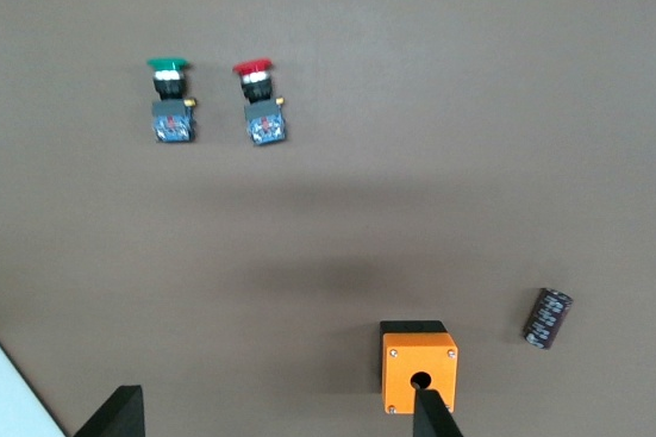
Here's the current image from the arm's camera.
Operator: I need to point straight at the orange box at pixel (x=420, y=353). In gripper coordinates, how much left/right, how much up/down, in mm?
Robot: 123 mm right, then 98 mm down
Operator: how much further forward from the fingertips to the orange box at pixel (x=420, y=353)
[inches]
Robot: approx. 11.6 in
